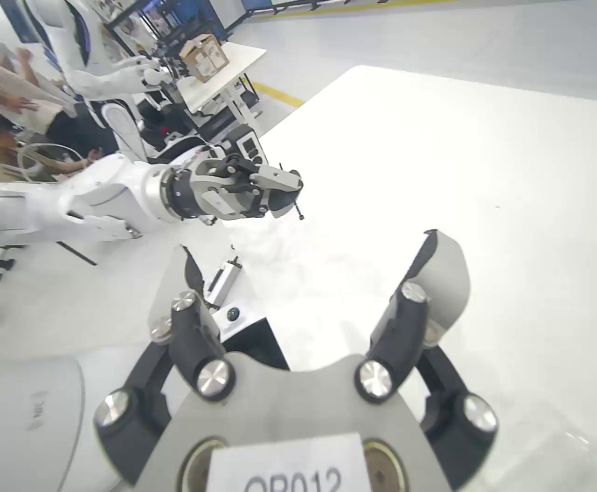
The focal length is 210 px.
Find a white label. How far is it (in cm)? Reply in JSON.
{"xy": [330, 463], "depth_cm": 4.3}
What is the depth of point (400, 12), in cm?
190.9
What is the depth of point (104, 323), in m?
1.472
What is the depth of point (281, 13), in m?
3.241
